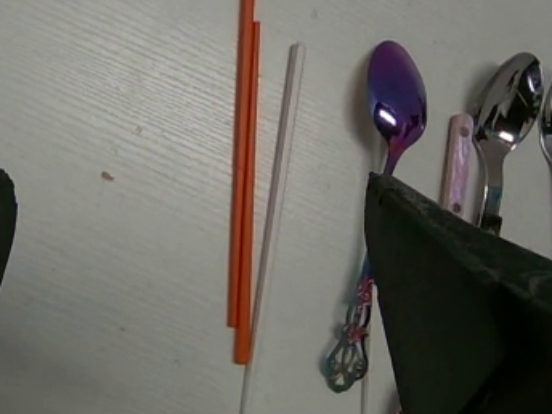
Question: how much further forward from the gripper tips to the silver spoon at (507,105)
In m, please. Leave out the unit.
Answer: 0.157

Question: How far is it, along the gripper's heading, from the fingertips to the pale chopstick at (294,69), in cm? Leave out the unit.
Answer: 16.8

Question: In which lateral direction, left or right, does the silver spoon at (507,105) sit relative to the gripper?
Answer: right

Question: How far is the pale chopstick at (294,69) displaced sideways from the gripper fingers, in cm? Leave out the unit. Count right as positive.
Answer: 5.3

